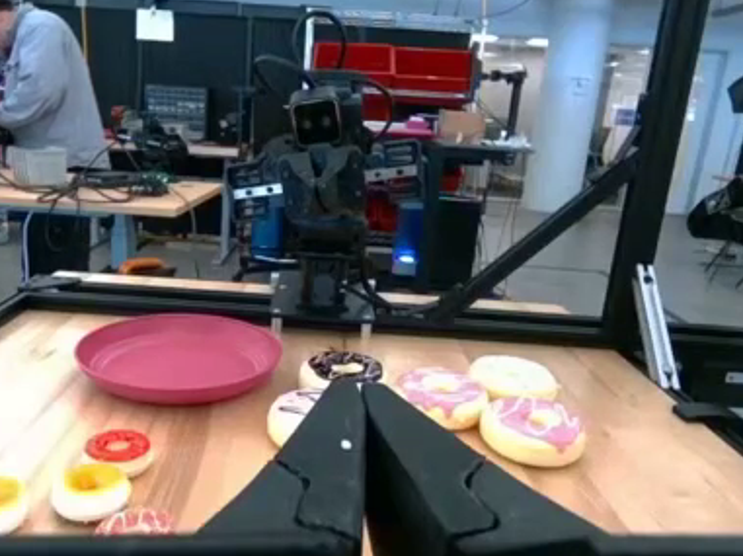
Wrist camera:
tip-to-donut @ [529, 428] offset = 16.5 centimeters right, then 20.2 centimeters down, then 33.6 centimeters forward
